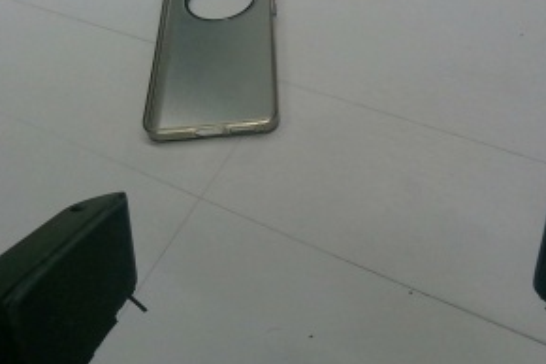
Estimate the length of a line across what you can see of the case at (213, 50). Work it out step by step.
Physical size ≈ 8.3 cm
Edges: (155, 50), (275, 50)
Size in the image = 275 - 155 = 120 px
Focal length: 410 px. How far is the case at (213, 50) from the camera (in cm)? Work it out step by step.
Depth = focal length * physical size / size in the image = 410 * 8.3 / 120 = 28.4 cm
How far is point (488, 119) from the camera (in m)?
0.234
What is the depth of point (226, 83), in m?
0.262
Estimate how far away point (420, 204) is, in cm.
21.0
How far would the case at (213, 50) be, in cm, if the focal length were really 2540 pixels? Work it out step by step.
Depth = focal length * physical size / size in the image = 2540 * 8.3 / 120 = 175.7 cm
